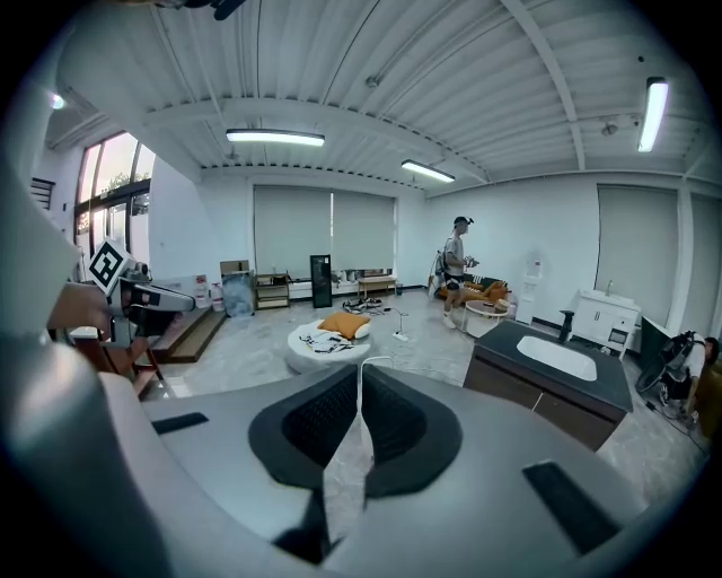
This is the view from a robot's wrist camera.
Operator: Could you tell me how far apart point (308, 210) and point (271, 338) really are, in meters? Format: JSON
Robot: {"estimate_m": 2.86}
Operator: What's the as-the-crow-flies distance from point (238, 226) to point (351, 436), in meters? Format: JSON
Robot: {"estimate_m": 3.89}
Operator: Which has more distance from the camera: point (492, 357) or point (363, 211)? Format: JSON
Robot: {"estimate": "point (363, 211)"}
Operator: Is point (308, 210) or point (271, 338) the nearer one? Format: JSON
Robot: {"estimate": "point (271, 338)"}
